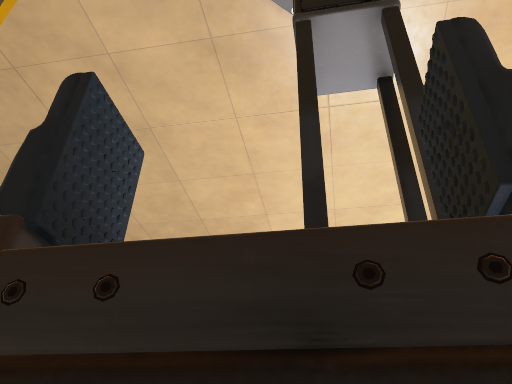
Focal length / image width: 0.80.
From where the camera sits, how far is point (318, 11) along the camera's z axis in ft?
2.165

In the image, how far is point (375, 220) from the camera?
6.629 ft

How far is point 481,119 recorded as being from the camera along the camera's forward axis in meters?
0.084

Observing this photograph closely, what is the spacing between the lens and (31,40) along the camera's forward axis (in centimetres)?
124.1

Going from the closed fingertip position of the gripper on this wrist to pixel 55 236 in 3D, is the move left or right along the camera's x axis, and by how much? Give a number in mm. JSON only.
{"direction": "left", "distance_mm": 50}

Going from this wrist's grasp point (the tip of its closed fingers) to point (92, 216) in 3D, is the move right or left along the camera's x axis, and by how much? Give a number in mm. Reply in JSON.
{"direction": "left", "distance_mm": 48}

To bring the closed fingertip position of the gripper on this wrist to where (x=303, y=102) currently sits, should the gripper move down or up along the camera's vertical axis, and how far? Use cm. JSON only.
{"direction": "up", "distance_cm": 9.1}

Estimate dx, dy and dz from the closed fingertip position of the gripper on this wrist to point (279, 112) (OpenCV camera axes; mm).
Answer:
(80, -252, 1324)

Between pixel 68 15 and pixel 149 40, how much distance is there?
22.9 cm

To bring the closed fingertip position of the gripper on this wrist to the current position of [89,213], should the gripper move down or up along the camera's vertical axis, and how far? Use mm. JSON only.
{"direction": "down", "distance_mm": 35}

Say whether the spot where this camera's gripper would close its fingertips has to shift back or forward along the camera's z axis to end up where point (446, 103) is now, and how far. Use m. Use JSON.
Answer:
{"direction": "back", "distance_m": 0.026}

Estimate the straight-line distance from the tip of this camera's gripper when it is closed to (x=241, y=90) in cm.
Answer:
128.7

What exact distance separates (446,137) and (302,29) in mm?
594

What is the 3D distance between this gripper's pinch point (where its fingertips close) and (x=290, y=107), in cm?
133.5

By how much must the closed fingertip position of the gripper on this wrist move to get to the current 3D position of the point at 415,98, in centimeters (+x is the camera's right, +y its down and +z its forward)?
(19.8, -8.9, 39.0)

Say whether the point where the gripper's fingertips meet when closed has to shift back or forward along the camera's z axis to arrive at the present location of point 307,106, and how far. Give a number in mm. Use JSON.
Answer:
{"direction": "forward", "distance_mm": 418}

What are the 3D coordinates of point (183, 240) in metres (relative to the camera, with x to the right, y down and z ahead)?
(-0.013, 0.009, 0.072)

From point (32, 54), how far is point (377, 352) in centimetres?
148.9

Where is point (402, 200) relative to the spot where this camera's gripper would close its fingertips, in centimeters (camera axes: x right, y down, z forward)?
(21.3, 4.2, 47.7)

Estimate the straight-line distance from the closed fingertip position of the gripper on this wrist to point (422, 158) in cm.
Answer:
38.5
